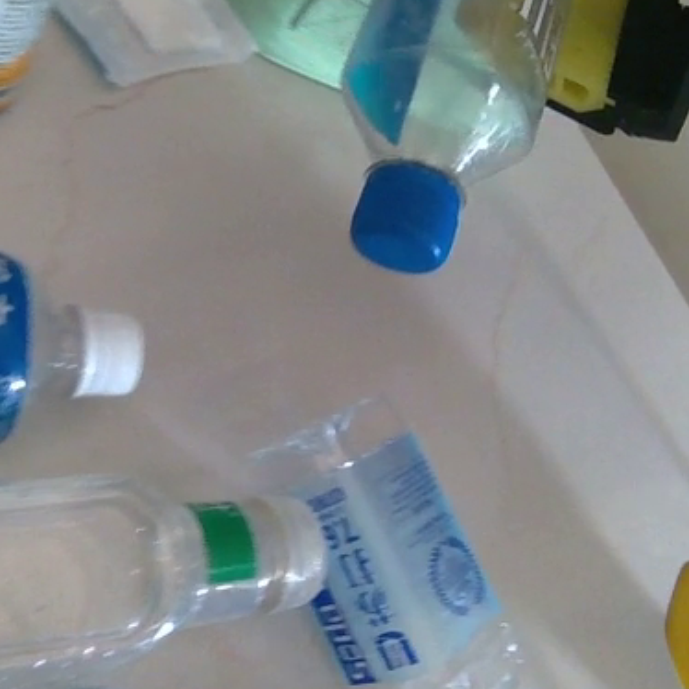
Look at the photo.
Which thirds line could the blue-labelled bottle at (x=448, y=67) reach without crossing the centre of the frame: left or right?

Right

To drag a cursor across this photo from the blue-labelled bottle at (x=448, y=67) to the white packet at (x=140, y=2), which way would you move the mouse, left or right?

Left

